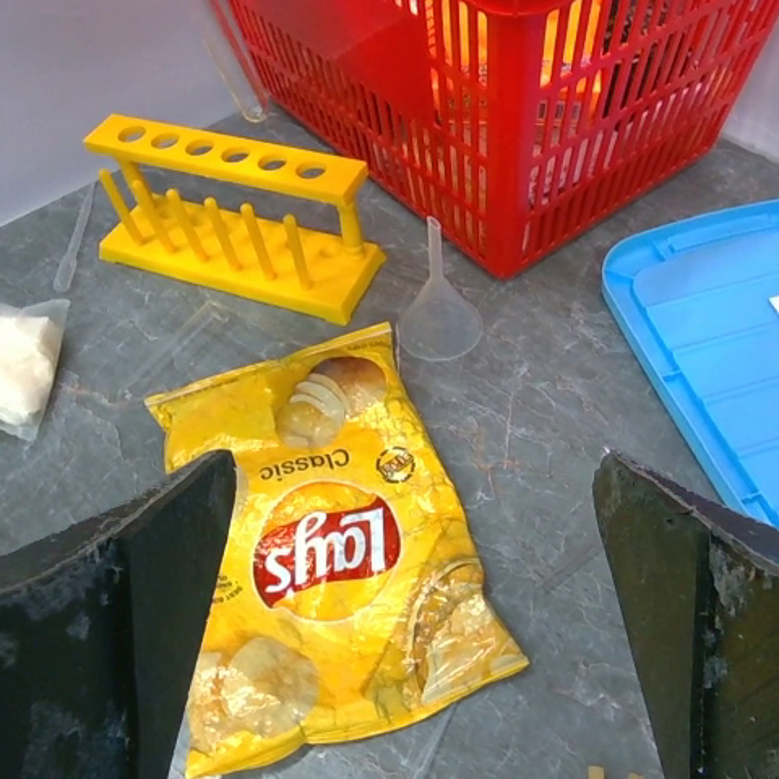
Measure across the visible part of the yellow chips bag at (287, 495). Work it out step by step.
True span ≈ 23.7 cm
Opposite edges: (247, 366), (362, 735)
Span in the image = √((362 − 247)² + (735 − 366)²) = 387 px
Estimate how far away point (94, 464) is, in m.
0.42
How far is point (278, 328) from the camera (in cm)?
48.4
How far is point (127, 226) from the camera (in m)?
0.52
